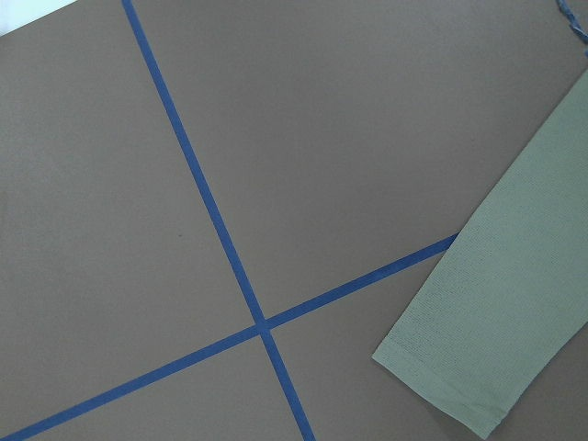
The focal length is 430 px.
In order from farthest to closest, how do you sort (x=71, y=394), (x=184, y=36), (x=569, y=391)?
(x=184, y=36), (x=71, y=394), (x=569, y=391)

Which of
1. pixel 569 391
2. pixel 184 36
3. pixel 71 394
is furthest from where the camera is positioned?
pixel 184 36

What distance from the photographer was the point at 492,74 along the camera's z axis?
420 millimetres

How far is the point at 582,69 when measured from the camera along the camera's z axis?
0.414m

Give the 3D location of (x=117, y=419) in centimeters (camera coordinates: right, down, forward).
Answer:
(-16.6, 18.4, 39.9)

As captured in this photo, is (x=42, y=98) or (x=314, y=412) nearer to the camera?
(x=314, y=412)

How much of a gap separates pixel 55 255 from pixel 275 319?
228 mm

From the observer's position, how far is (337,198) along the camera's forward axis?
0.413m

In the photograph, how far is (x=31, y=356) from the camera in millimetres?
412

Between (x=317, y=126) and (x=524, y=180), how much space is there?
203mm

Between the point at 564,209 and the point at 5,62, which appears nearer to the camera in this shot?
the point at 564,209

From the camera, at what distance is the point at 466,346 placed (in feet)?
1.269

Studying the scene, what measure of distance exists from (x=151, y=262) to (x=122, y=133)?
0.448 feet

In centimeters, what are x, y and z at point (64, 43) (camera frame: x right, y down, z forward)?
(-24.6, -19.3, 45.7)

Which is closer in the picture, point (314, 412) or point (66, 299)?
point (314, 412)

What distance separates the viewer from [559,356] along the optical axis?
0.380m

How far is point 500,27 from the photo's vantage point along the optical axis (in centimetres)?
42.6

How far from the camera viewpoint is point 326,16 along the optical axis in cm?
44.0

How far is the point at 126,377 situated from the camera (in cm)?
40.4

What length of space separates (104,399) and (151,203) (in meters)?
0.191

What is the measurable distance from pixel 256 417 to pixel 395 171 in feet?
0.868

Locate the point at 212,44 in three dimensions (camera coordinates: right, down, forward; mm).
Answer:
(-85, -186, 445)

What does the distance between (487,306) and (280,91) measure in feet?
0.938
